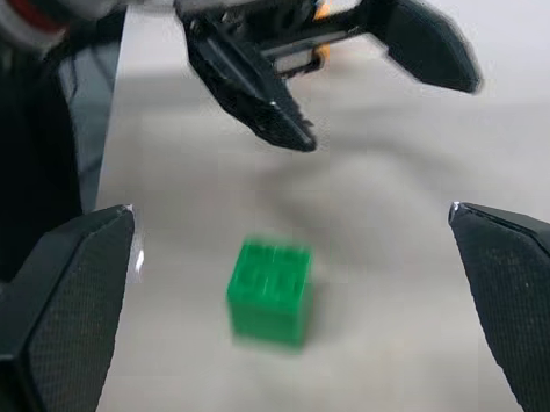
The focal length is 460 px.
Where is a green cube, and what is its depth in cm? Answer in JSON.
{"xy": [269, 293], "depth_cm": 18.5}
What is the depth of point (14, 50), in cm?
30.6
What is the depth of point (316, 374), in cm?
18.9
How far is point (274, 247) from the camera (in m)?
0.197
